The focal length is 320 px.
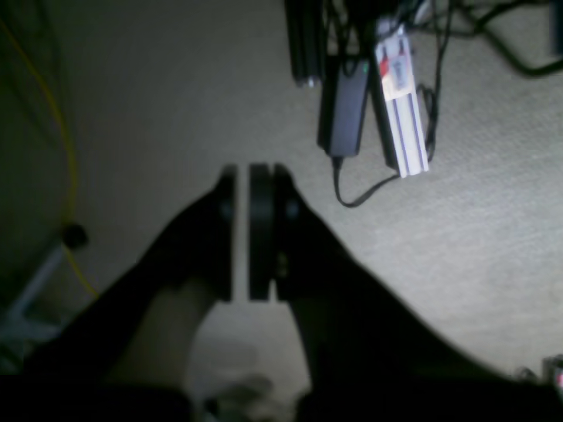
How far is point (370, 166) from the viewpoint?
0.83 metres

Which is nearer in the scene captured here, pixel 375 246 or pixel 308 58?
pixel 308 58

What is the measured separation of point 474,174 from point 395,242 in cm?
25.8

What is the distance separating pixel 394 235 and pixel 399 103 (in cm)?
37.5

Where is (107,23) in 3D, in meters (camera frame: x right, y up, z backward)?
(-0.399, 0.428, -0.696)

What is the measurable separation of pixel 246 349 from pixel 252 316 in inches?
6.47

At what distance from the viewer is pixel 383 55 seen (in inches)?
26.10

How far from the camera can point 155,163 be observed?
849 mm

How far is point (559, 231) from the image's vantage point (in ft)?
2.98

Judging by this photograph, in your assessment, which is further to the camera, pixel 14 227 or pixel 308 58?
pixel 14 227

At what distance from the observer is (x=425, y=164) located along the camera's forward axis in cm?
76.7

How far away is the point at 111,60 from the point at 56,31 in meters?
0.14

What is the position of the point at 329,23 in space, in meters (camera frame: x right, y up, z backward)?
(0.092, 0.367, -0.637)

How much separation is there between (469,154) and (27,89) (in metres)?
1.12

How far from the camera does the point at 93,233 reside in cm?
96.9

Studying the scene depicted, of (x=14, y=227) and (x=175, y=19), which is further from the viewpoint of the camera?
(x=14, y=227)

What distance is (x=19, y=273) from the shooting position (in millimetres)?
1044

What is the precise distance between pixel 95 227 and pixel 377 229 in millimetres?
852

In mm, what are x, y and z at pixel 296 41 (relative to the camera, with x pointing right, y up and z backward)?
(29, 348, -664)

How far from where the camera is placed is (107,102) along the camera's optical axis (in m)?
0.78

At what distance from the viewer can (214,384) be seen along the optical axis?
1220mm
